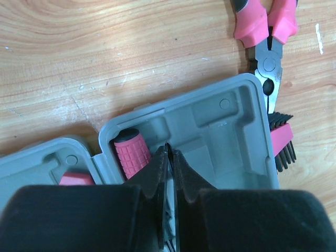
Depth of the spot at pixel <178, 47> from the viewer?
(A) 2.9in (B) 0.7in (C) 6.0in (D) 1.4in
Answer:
(C)
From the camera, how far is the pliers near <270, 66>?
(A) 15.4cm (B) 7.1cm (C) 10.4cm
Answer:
(A)
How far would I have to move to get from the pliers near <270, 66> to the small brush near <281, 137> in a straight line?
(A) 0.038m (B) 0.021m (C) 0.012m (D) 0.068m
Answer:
(D)
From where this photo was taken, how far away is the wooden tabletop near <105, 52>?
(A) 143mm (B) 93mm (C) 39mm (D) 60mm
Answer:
(A)
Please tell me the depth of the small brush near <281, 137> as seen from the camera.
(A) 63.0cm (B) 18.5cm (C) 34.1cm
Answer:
(B)
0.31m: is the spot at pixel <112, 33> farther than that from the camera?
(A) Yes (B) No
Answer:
(B)
